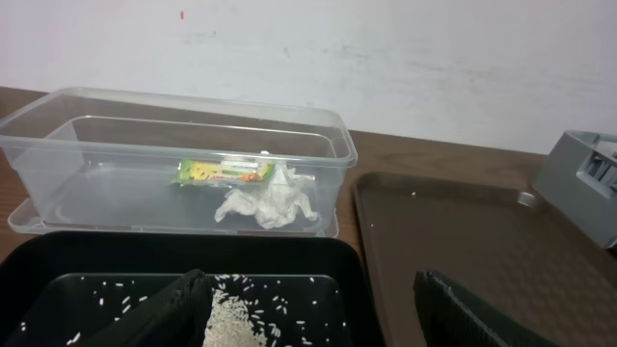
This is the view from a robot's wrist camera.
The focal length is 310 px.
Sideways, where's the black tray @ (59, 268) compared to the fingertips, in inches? Approximately 8.4 inches to the left.
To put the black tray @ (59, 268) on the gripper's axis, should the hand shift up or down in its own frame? Go down.
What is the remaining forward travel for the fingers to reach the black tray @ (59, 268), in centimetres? 12.8 centimetres.
